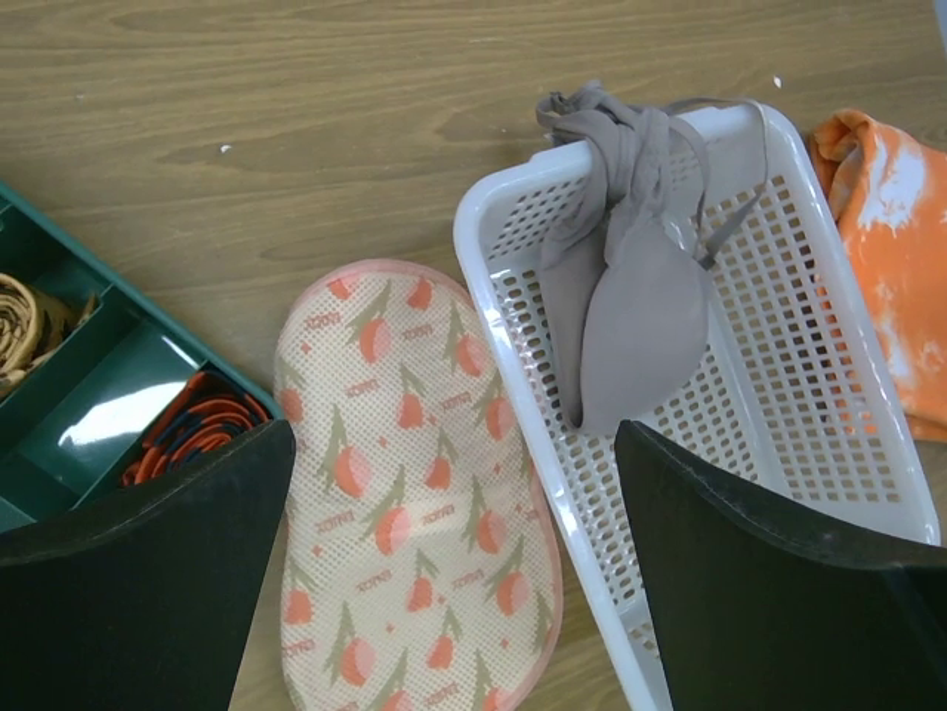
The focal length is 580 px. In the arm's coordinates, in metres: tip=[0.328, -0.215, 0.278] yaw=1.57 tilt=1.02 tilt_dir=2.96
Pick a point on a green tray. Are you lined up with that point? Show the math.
Green tray: at (77, 418)
Where the gripper would land if lowered vertically: (365, 433)
Offset right in the image ≈ -0.171 m
Offset up in the image ≈ 0.009 m
Image right, in the arm's axes = (cos(yaw), sin(yaw)) = (cos(1.57), sin(1.57)) = (0.001, 1.000)
Image up, in the arm's axes = (-sin(yaw), cos(yaw)) = (-1.000, 0.001)
Move = offset right × image right + offset up × image up = -0.171 × (0.001, 1.000) + 0.009 × (-1.000, 0.001) = (-0.009, -0.171) m
Goal = tip + move = (0.328, -0.215) + (-0.009, -0.171) = (0.319, -0.386) m
Distance to move = √((-0.009)² + (-0.171)²) = 0.171 m
Lined up (within 0.02 m)? 0.171 ≥ 0.02, so no
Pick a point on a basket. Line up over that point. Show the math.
Basket: at (790, 406)
Where the gripper would land if lowered vertically: (365, 433)
Offset right in the image ≈ 0.325 m
Offset up in the image ≈ 0.020 m
Image right, in the arm's axes = (cos(yaw), sin(yaw)) = (cos(1.57), sin(1.57)) = (0.001, 1.000)
Image up, in the arm's axes = (-sin(yaw), cos(yaw)) = (-1.000, 0.001)
Move = offset right × image right + offset up × image up = 0.325 × (0.001, 1.000) + 0.020 × (-1.000, 0.001) = (-0.020, 0.325) m
Goal = tip + move = (0.328, -0.215) + (-0.020, 0.325) = (0.308, 0.110) m
Distance to move = √((-0.020)² + 0.325²) = 0.326 m
Lined up before the move (within 0.02 m)? 0.326 ≥ 0.02, so no
